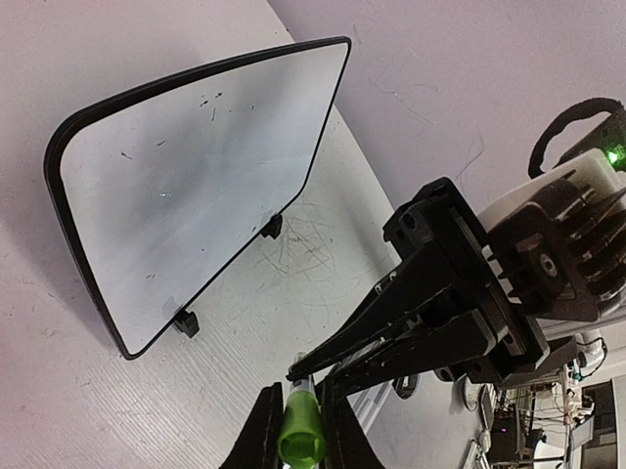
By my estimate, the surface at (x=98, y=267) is 147 mm from the camera.
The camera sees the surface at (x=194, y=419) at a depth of 268 mm.
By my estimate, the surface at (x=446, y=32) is 491 mm from the camera.
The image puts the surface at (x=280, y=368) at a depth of 357 mm.
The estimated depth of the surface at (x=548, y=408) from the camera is 1928 mm.
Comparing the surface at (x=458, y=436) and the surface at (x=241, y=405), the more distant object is the surface at (x=458, y=436).
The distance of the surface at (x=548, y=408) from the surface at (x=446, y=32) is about 2891 mm.
